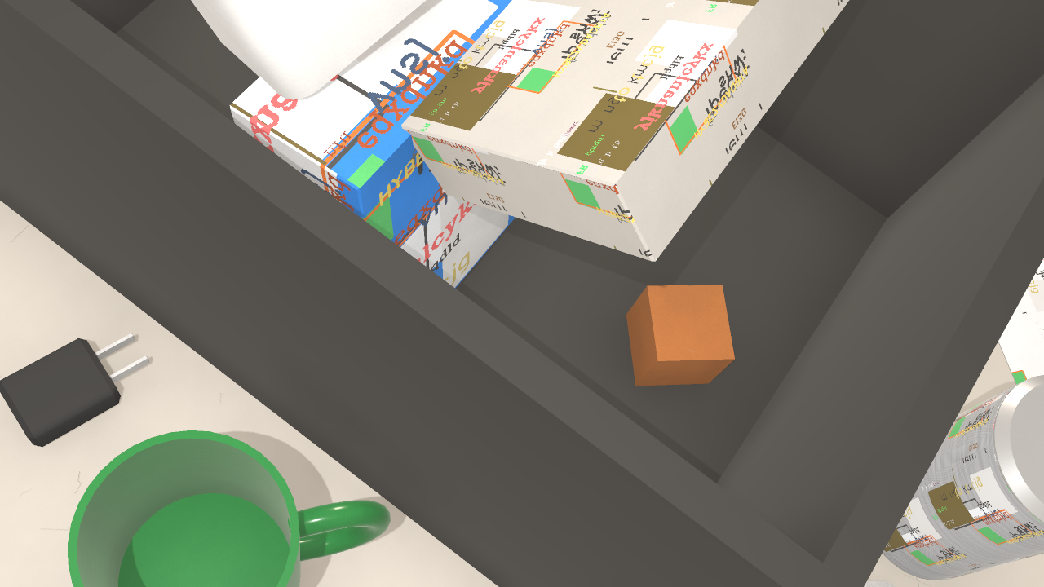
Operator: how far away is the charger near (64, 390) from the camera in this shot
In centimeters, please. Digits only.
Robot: 47.5
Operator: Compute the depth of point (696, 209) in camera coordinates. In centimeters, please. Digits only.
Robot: 58.5
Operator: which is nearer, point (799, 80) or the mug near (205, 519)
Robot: mug near (205, 519)
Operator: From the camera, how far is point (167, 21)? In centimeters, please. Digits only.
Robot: 57.1
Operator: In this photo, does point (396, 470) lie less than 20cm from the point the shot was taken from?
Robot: Nope.
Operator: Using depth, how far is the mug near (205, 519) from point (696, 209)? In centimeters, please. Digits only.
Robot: 29.0
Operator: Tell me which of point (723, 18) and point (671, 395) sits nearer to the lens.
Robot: point (723, 18)
